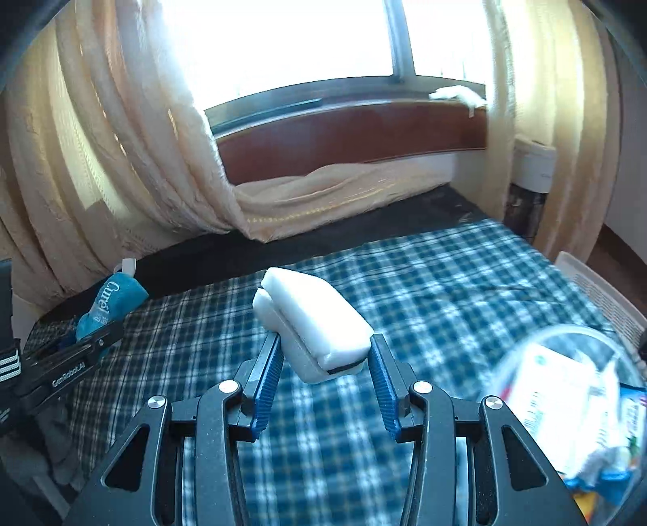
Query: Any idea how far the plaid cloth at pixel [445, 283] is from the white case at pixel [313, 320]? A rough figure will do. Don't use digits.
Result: Twenty centimetres.
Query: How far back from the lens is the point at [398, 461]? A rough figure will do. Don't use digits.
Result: Fourteen centimetres.
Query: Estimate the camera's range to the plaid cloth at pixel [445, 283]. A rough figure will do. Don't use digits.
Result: Twenty-five centimetres.
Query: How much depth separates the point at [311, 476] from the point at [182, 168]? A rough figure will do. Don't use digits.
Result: Twelve centimetres.
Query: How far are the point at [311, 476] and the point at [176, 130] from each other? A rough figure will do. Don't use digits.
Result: Thirty-eight centimetres.
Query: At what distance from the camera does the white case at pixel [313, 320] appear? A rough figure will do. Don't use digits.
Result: Ten centimetres.
